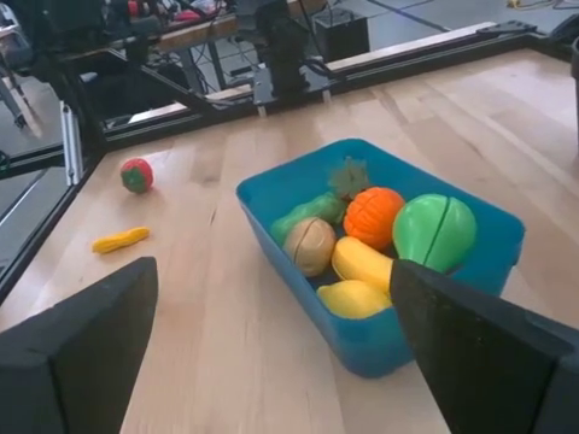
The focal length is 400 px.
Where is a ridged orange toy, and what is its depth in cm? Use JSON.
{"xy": [376, 205], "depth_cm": 30.8}
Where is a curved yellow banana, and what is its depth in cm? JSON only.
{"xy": [121, 240], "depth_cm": 44.5}
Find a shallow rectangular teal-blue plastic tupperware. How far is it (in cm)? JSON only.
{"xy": [368, 344], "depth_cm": 21.5}
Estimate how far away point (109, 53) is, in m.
0.48
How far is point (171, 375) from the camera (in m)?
0.29
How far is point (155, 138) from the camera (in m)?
0.73
